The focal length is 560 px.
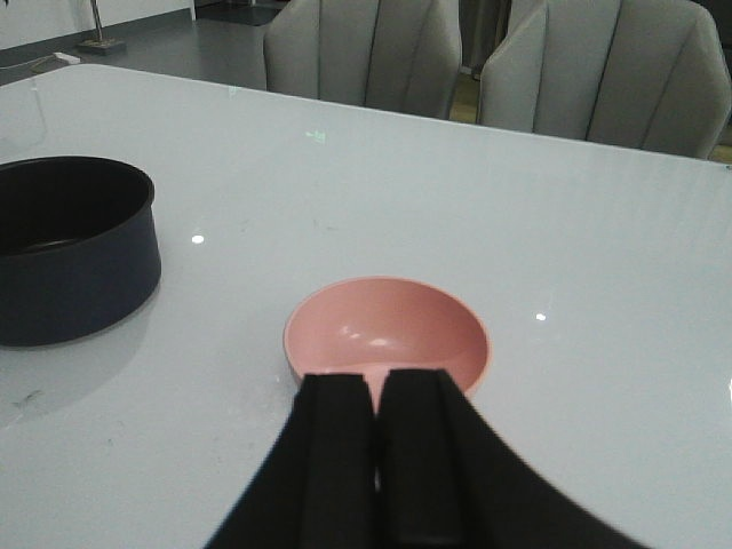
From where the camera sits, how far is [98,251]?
1.333 feet

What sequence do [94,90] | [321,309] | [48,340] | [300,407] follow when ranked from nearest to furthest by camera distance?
[300,407] < [321,309] < [48,340] < [94,90]

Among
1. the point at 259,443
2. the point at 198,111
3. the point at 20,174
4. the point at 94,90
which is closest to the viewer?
the point at 259,443

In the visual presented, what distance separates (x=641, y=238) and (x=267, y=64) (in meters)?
1.025

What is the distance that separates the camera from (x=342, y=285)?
0.416 m

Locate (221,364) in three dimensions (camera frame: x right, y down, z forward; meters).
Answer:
(-0.106, 0.077, 0.422)

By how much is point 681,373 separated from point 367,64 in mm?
1130

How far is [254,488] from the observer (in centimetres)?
7.9

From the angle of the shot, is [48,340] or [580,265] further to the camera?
[580,265]

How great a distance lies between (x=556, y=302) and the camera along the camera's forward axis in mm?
505

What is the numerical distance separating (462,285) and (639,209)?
282 mm

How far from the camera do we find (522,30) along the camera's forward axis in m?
1.179

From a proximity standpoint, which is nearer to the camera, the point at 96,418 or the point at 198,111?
the point at 96,418

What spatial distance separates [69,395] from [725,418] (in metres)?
0.459

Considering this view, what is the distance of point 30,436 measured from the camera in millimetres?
363

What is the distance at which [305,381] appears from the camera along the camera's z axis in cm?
10.8

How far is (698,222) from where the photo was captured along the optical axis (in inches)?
25.32

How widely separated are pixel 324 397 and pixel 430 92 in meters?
1.248

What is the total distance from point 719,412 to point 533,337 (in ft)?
0.446

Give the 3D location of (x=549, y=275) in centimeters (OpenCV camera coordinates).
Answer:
(17.9, 1.4, 54.1)

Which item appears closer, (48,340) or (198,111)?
(48,340)

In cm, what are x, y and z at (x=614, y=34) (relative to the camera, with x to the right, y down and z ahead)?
(52.4, -47.0, 118.3)

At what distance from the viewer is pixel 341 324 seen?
0.406 m
